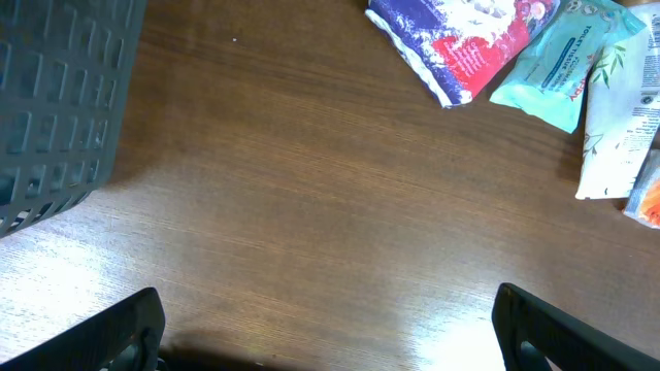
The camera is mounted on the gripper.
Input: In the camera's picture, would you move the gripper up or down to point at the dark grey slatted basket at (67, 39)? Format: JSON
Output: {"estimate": "up"}
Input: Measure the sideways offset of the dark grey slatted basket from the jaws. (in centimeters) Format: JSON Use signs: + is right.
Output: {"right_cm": -18.1}
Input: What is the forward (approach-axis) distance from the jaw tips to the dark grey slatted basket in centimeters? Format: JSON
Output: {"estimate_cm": 17.8}
